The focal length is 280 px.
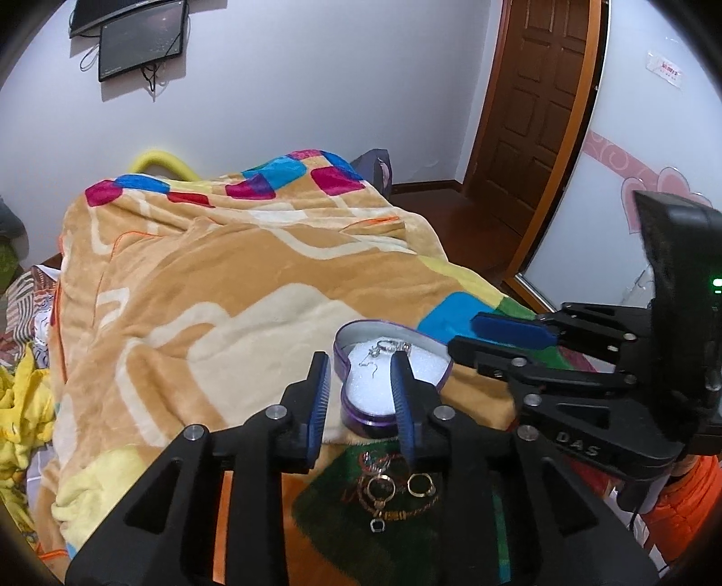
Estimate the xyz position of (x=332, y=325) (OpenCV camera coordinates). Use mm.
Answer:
(-29, 35, 272)

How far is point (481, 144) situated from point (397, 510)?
2.183m

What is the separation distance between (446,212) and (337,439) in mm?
1821

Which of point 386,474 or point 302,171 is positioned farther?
point 302,171

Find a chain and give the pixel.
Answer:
(395,515)

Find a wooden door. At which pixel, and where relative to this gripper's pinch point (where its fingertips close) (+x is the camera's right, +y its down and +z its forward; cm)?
[536,99], offset (110.5, -124.2, 104.0)

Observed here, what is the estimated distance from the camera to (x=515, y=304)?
33.3 centimetres

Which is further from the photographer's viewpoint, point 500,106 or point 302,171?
point 500,106

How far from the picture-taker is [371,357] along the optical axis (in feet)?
0.762

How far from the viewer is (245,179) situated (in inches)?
25.27

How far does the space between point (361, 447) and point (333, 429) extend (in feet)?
0.082

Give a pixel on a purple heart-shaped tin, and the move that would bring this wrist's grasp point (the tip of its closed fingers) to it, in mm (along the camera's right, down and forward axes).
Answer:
(361, 416), offset (0, 50, 43)

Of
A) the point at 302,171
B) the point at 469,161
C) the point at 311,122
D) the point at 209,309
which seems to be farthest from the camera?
the point at 469,161

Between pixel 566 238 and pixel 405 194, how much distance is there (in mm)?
1228

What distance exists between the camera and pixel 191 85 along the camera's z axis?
30.42 inches

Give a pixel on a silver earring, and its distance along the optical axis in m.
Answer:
(374, 351), 0.235 m

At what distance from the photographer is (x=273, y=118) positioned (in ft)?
3.613

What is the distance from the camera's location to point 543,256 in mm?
1043

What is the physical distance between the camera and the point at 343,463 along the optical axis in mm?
172

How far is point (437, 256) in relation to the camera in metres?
0.548

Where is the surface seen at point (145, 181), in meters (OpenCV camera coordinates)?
(-0.513, -0.260, 0.473)
